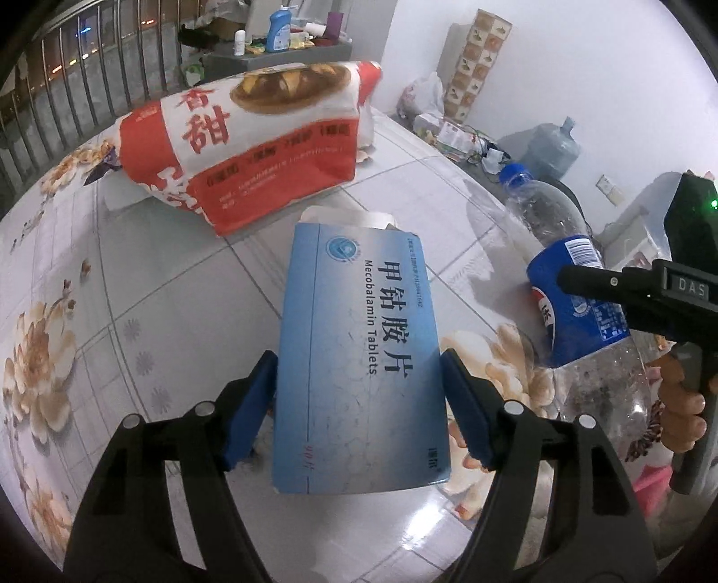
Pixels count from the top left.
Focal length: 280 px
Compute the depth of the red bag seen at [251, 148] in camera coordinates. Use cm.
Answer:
13 centimetres
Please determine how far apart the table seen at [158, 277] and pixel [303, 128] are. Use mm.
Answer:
130 millimetres
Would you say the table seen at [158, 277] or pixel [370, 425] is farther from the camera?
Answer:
the table seen at [158, 277]
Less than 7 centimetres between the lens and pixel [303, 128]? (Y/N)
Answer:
N
